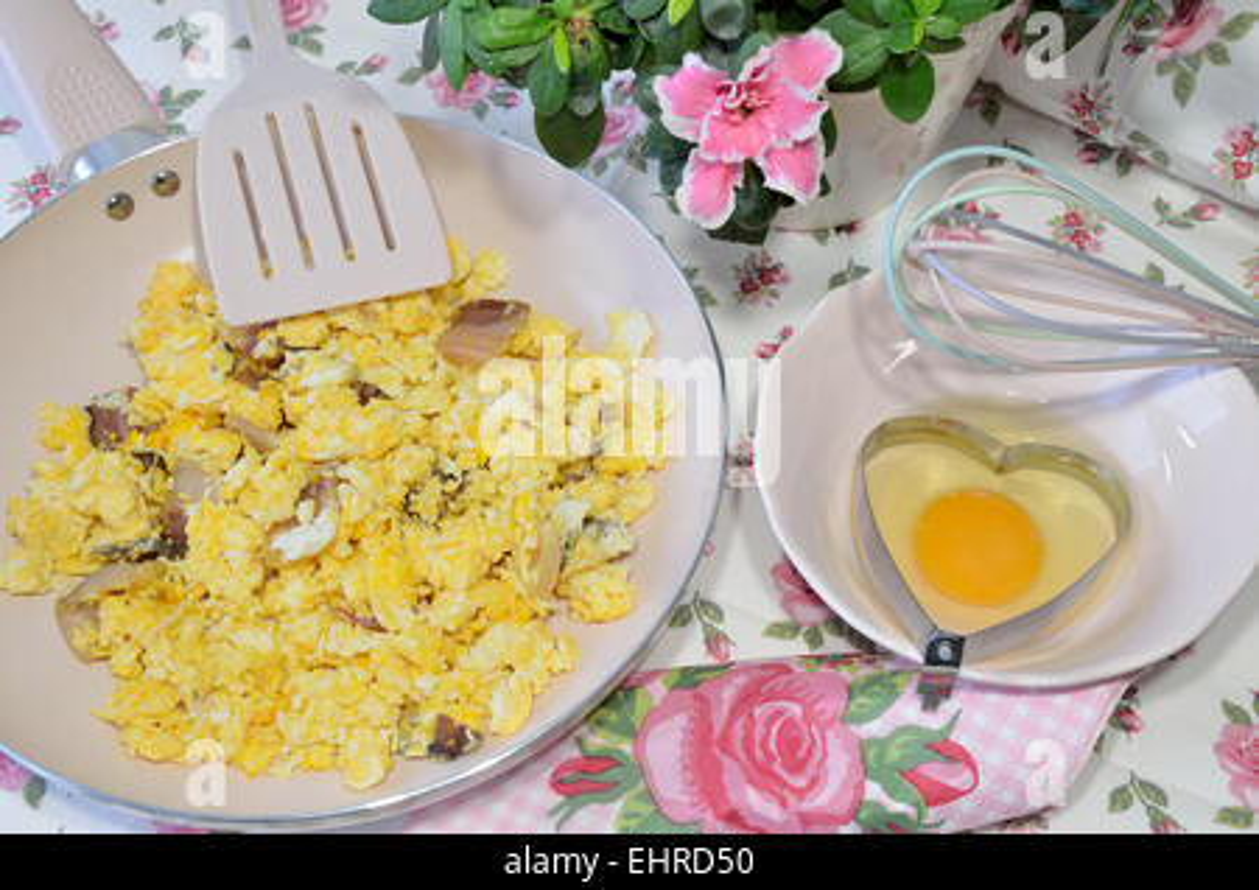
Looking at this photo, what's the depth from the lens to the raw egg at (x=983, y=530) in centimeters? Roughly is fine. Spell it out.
Fifty-six centimetres
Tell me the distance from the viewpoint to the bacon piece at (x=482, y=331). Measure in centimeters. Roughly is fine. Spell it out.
Fifty-nine centimetres
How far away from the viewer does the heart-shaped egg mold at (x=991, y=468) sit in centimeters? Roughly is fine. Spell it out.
Fifty-eight centimetres
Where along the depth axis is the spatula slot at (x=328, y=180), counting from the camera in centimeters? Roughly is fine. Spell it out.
Fifty-nine centimetres
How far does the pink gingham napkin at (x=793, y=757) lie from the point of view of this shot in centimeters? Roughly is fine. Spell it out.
Fifty-four centimetres
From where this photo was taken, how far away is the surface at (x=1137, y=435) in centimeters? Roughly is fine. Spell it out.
Fifty-seven centimetres
